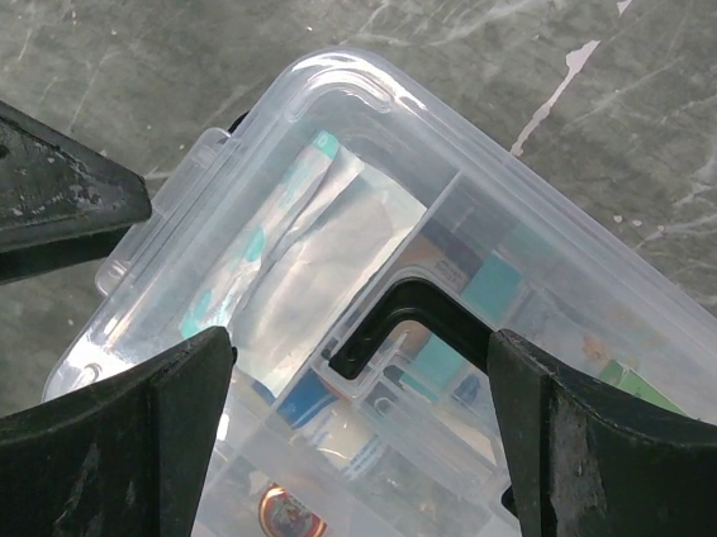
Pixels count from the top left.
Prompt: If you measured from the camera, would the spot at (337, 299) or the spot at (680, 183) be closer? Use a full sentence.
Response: Comparing how far the spot at (337, 299) and the spot at (680, 183) are from the camera, the nearer is the spot at (337, 299).

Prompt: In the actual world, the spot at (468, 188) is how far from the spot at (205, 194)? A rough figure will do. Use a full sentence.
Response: The distance separating the spot at (468, 188) and the spot at (205, 194) is roughly 3 inches.

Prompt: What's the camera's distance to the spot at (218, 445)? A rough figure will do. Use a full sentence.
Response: Measured from the camera, the spot at (218, 445) is 6 inches away.

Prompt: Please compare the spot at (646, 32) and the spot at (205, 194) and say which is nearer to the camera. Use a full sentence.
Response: Depth-wise, of the spot at (646, 32) and the spot at (205, 194), the nearer is the spot at (205, 194).

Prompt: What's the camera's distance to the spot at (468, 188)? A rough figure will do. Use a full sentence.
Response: Measured from the camera, the spot at (468, 188) is 6 inches away.

